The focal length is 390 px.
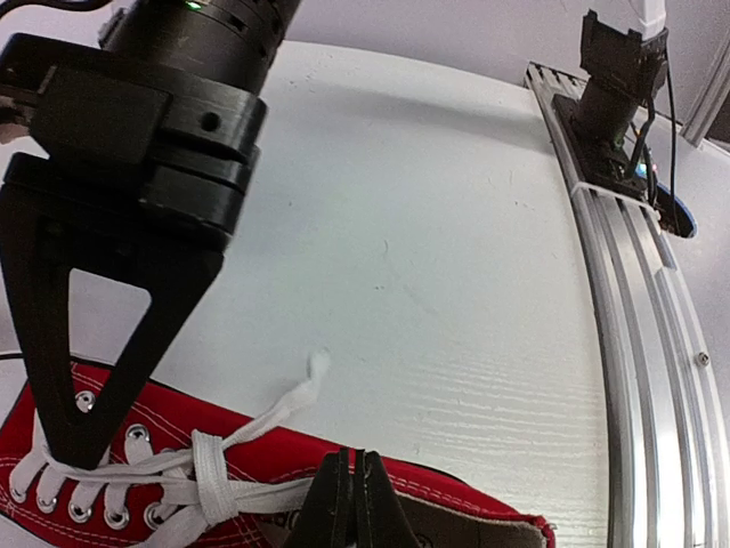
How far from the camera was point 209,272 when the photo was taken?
91 mm

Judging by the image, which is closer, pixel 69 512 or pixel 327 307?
pixel 69 512

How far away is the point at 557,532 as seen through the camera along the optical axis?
0.14 metres

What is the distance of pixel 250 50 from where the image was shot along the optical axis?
3.85 inches

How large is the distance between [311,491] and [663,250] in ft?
1.11

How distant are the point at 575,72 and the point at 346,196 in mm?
462

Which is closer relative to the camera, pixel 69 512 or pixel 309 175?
pixel 69 512

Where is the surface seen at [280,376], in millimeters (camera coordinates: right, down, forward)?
(-37, 54, 183)

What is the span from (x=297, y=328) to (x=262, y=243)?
6.6 cm

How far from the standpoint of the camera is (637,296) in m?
0.23

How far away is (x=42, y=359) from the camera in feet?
0.26

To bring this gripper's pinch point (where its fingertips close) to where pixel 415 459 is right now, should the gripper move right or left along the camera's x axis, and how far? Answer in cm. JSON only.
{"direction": "right", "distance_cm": 2.7}

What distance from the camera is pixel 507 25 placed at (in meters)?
0.45

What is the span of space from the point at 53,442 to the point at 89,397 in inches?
1.72

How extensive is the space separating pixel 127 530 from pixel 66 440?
0.04 meters

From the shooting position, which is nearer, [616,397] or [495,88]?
[616,397]

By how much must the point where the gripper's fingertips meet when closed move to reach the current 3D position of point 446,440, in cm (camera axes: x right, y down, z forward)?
(4.3, 3.0, 7.5)

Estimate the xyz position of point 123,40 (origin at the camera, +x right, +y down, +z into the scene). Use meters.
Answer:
(-0.064, -0.062, 0.081)

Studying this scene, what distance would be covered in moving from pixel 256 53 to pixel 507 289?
198 millimetres

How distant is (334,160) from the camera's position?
0.999 ft

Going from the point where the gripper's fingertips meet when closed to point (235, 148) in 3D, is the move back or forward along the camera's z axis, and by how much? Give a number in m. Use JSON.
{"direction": "back", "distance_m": 0.027}

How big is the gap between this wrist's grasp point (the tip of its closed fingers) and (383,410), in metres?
0.09

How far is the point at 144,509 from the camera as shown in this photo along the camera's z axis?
9.4 cm

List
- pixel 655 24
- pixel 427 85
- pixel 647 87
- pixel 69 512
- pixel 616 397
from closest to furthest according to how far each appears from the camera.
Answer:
1. pixel 69 512
2. pixel 616 397
3. pixel 655 24
4. pixel 647 87
5. pixel 427 85

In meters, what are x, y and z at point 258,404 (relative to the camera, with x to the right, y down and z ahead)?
(-0.046, 0.065, 0.173)

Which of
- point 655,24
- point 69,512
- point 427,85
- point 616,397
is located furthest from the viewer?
point 427,85

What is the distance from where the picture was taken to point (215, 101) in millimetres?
65
